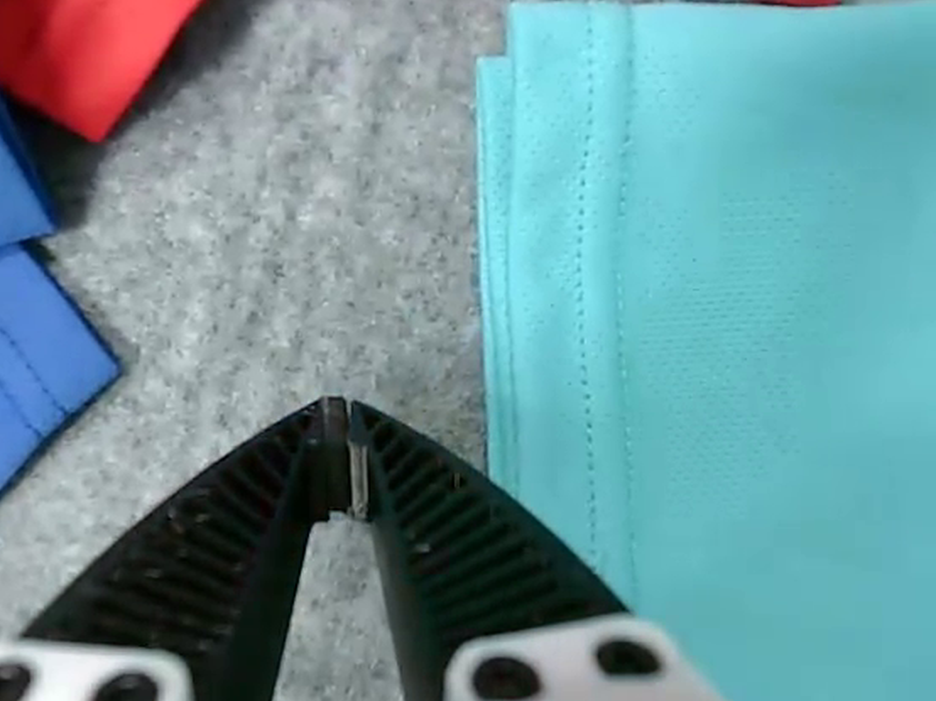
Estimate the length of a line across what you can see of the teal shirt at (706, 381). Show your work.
True size ≈ 11.2 cm
Edges: (706, 5), (706, 671)
Apparent size = 671 − 5 = 666 px
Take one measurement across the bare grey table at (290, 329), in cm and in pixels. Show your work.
True size ≈ 8.5 cm
Edges: (64, 214), (482, 428)
Apparent size = √((482 − 64)² + (428 − 214)²) = 470 px
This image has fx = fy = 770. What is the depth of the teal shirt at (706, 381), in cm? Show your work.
Depth = focal length × true size ÷ apparent size = 770 × 11.2 ÷ 666 = 12.9 cm
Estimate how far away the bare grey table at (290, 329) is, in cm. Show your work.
Depth = focal length × true size ÷ apparent size = 770 × 8.5 ÷ 470 = 13.9 cm
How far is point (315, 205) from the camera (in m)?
0.14
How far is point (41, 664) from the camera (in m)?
0.07
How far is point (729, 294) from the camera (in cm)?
13.1
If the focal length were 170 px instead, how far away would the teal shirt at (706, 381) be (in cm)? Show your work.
Depth = focal length × true size ÷ apparent size = 170 × 11.2 ÷ 666 = 2.9 cm
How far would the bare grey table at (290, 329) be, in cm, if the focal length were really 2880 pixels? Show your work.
Depth = focal length × true size ÷ apparent size = 2880 × 8.5 ÷ 470 = 52.1 cm
